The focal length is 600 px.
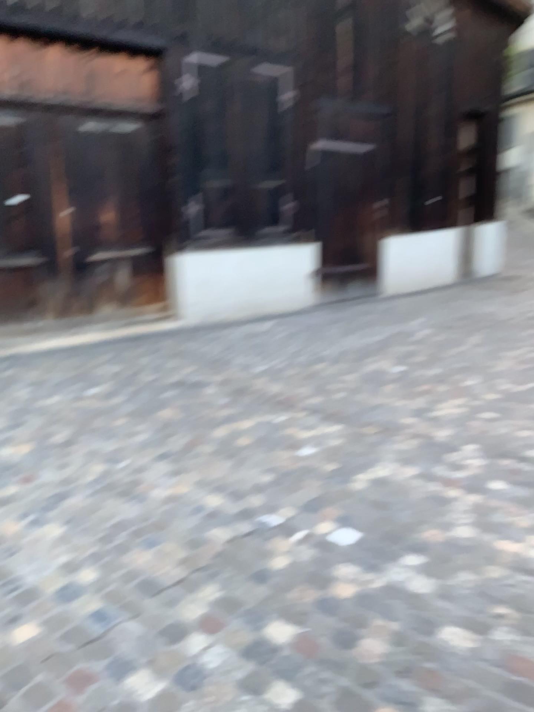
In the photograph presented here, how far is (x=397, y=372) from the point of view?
15.5ft

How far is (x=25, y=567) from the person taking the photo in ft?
7.45

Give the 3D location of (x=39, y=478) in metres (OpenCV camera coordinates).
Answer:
(-1.13, 0.65, 2.99)

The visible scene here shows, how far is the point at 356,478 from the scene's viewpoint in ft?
9.48

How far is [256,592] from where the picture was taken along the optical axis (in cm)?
208

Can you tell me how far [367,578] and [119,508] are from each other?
1150 mm

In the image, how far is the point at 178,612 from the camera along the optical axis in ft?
6.55

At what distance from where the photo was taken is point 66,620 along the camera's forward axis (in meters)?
1.98

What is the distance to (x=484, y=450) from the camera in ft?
10.4

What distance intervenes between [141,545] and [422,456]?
4.99 feet

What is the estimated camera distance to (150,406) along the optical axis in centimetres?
403

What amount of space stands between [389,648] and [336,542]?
0.58 m

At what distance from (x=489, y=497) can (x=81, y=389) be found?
9.86 feet

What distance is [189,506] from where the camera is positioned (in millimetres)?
2678

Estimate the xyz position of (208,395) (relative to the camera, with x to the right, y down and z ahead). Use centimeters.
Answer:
(-41, 33, 425)

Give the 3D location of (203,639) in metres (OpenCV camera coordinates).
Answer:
(-0.20, 0.91, 1.87)

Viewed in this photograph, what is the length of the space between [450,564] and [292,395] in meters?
2.14

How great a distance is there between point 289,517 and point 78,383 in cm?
262
